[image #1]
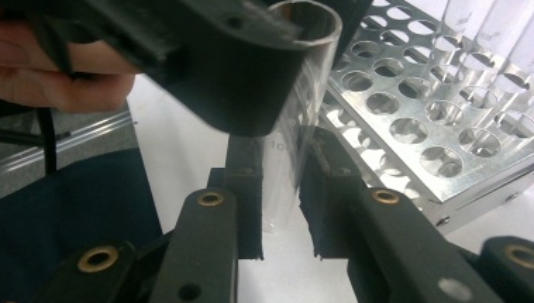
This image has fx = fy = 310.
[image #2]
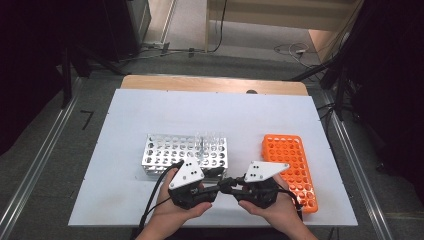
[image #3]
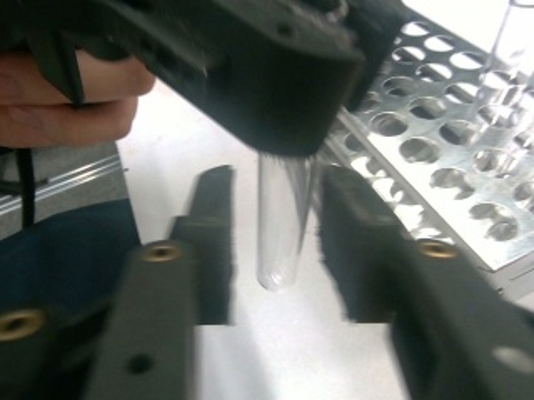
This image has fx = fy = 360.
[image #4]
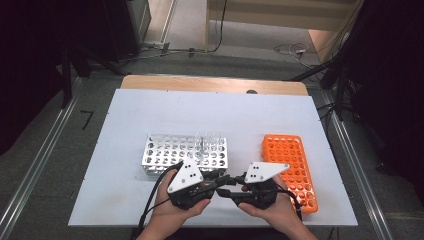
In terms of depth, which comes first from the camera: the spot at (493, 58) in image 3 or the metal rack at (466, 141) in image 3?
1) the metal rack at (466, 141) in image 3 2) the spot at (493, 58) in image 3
1

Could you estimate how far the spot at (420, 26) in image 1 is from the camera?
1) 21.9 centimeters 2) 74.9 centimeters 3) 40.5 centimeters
1

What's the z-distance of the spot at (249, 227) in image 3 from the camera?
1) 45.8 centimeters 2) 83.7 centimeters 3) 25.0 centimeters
3

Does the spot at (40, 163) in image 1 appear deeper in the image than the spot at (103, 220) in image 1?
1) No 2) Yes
2

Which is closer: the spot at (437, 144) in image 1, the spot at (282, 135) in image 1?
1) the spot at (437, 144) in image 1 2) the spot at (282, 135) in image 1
2

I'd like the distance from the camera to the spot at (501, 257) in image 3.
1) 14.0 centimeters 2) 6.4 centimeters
1

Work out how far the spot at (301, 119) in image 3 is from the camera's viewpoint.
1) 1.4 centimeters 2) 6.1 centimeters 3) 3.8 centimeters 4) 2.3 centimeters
2

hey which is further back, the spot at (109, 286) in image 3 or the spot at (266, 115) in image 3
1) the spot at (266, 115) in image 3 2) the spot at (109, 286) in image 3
2

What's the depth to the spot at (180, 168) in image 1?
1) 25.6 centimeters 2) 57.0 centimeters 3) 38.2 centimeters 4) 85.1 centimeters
1

